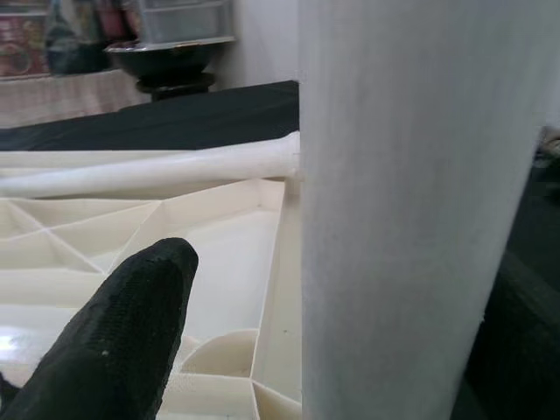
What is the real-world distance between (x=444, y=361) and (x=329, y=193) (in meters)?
0.039

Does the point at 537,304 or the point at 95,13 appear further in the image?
the point at 95,13

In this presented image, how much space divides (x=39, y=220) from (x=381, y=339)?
1.172ft

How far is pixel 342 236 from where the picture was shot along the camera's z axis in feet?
0.200

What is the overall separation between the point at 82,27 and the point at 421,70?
4.386ft

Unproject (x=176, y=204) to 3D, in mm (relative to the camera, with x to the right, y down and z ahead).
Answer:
(-97, -6, 323)

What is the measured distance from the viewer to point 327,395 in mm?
75

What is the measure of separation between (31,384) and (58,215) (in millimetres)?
324

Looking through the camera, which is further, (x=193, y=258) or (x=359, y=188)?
(x=193, y=258)

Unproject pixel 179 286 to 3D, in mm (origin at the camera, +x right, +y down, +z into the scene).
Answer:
(-24, 18, 85)

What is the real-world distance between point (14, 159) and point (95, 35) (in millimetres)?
878

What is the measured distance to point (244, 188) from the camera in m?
0.337

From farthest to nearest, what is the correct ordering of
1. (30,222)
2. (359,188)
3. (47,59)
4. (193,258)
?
1. (47,59)
2. (30,222)
3. (193,258)
4. (359,188)

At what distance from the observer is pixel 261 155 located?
326 mm

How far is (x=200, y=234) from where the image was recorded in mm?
316

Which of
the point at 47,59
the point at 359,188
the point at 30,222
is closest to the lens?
the point at 359,188

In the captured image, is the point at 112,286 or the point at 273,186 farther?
the point at 273,186

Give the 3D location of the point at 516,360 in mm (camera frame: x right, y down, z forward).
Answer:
(41, 27, 64)

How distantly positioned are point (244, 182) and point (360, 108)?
0.283 m

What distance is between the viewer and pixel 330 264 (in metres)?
0.064

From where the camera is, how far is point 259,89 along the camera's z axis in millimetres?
837

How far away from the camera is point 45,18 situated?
3.444 feet

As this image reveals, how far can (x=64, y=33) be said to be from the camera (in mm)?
1076
